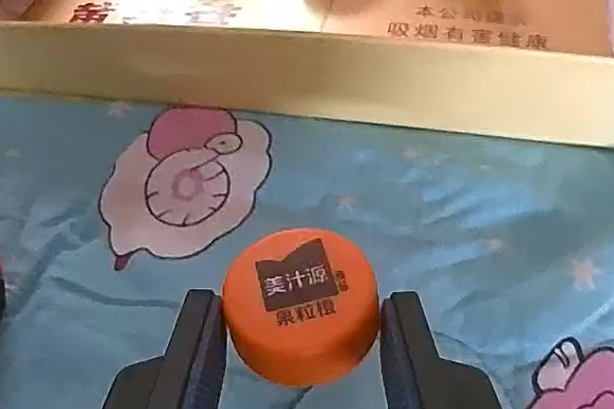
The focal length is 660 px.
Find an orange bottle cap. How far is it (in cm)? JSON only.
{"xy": [302, 319], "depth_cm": 11.5}
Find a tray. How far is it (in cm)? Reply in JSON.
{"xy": [278, 78], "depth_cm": 19.5}
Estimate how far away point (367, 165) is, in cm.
18.7
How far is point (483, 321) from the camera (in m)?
0.149
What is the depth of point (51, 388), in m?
0.149
